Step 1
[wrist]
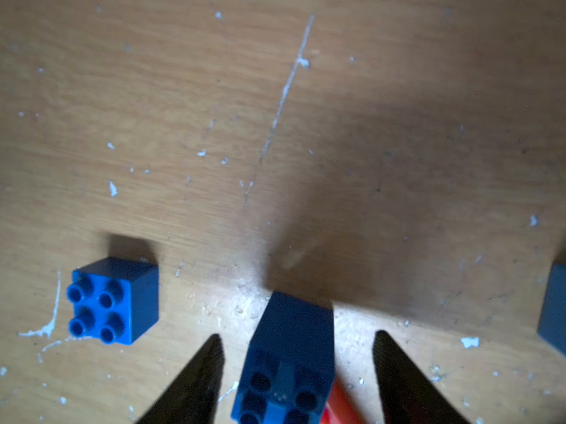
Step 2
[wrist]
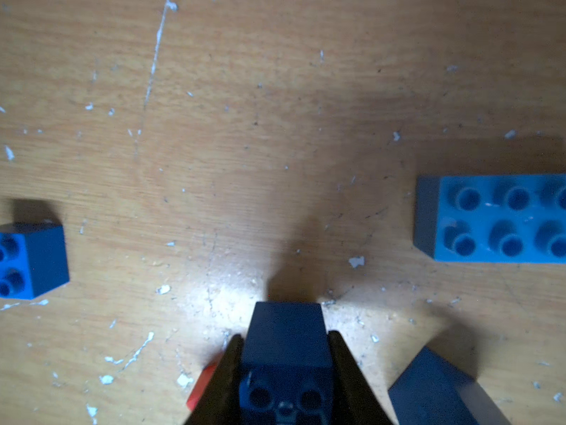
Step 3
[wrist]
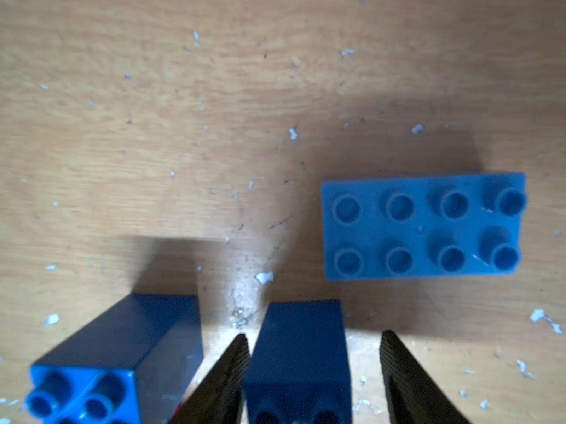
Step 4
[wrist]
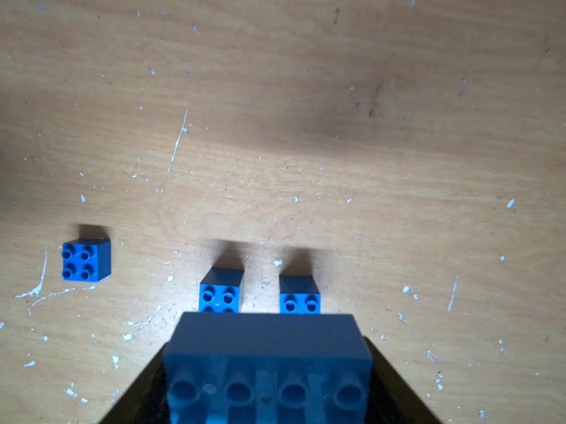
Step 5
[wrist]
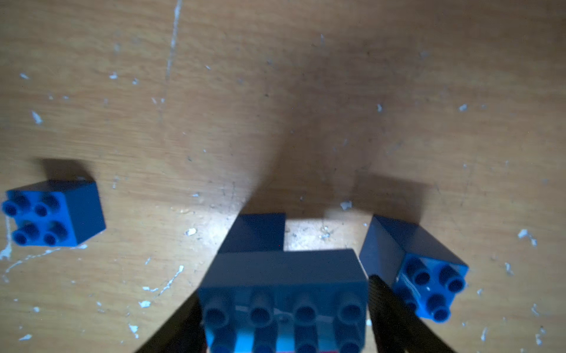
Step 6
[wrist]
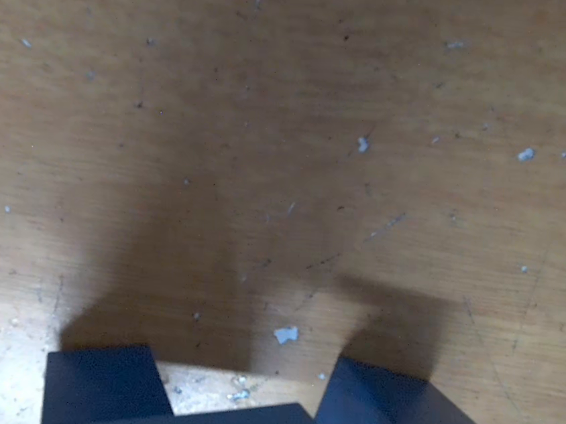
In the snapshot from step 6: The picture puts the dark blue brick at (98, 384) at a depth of 4.2 inches.
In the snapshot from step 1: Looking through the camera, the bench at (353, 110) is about 4.0 inches away.
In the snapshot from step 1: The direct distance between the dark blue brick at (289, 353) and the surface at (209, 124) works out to 3.8 inches.
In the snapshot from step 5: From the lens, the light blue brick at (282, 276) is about 2.6 inches away.
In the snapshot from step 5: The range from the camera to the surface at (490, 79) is 4.2 inches.
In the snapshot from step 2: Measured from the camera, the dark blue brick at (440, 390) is 4.0 inches away.
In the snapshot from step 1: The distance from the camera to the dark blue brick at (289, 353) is 3.3 inches.
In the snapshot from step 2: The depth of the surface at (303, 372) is 2.9 inches.
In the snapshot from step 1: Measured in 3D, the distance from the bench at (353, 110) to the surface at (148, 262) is 4.9 inches.
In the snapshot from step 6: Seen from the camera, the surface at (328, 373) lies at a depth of 5.9 inches.
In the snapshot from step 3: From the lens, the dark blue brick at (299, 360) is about 2.8 inches away.
